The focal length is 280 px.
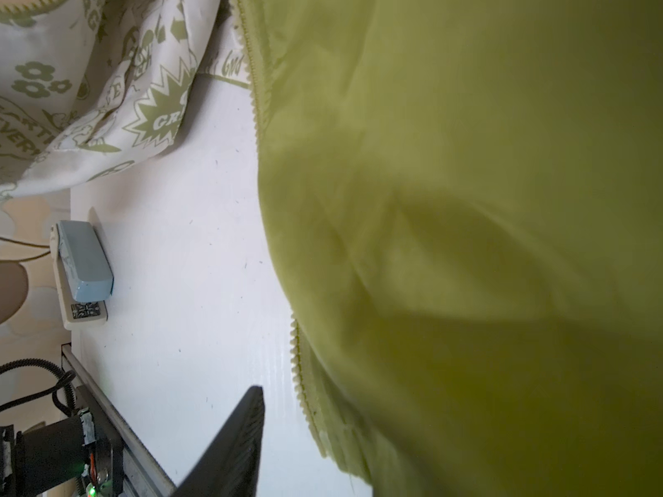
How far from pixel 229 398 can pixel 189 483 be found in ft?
0.405

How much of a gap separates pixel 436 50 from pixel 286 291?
0.293ft

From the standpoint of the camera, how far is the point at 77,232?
1.175ft

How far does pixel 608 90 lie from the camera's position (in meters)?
0.062

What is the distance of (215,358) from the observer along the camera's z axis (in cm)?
18.0

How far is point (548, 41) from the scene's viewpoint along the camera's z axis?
6.6 cm

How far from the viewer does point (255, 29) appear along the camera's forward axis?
0.118 metres

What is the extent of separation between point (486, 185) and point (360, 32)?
0.063 meters

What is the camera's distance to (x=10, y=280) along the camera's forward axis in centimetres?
50.2

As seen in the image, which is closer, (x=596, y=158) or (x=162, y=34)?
(x=596, y=158)

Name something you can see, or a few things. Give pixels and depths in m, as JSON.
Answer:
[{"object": "zipper teeth", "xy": [294, 344], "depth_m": 0.128}]

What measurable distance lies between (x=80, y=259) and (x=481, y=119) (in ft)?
1.381

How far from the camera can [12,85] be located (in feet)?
0.495

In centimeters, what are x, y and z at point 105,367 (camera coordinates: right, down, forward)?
(-29.2, 14.3, 35.3)

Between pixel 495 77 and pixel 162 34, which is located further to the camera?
pixel 162 34

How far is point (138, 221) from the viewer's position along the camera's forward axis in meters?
0.270

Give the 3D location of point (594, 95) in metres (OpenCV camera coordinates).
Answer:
(0.058, -0.032, 0.063)

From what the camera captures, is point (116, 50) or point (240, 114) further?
point (116, 50)
